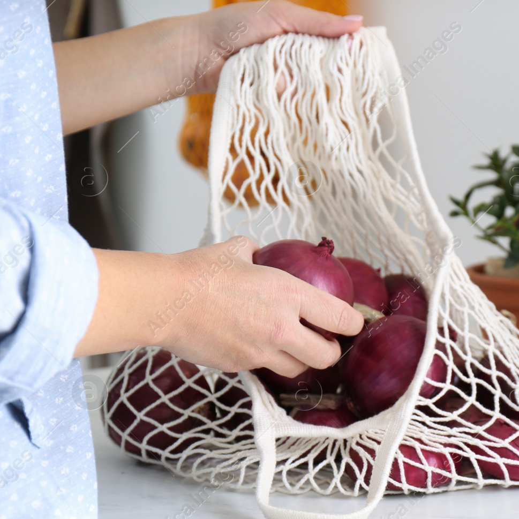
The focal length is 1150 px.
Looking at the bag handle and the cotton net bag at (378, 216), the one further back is the cotton net bag.
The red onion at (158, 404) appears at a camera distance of 79 cm.
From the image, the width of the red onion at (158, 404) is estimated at 8 cm.
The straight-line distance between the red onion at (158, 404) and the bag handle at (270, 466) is 12 cm.
